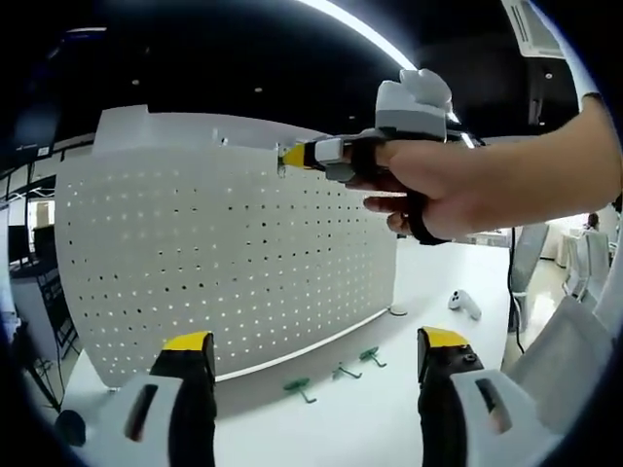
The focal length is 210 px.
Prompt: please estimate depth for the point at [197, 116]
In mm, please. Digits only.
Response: 2102

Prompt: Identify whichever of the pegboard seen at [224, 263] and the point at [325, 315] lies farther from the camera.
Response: point at [325, 315]

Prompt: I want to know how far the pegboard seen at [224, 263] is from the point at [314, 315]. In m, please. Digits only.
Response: 0.203

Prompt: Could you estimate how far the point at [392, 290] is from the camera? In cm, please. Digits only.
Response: 54.6

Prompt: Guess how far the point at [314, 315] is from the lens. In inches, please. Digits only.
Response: 14.9

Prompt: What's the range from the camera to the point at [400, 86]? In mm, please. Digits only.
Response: 137

